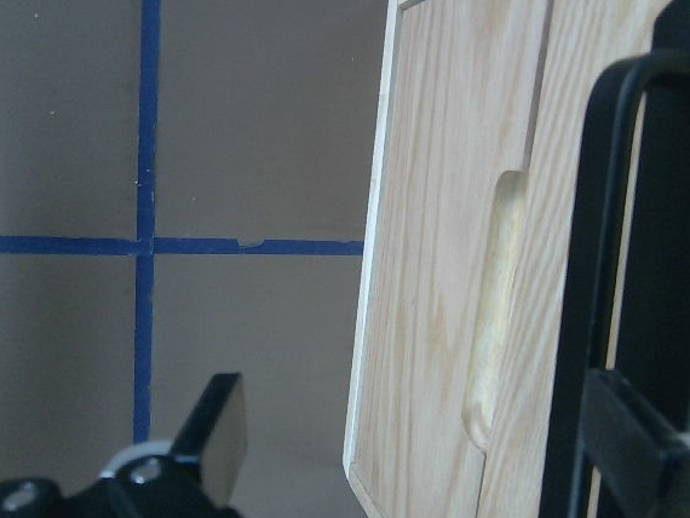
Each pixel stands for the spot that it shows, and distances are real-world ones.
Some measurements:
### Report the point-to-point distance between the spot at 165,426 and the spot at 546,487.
Approx. 26.8 cm

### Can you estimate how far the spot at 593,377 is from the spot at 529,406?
Approx. 8.6 cm

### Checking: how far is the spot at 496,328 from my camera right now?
Approx. 24.8 cm

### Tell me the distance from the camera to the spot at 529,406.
Approx. 21.8 cm

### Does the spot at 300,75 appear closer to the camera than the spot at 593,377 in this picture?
No

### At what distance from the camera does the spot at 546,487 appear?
Approx. 16.8 cm

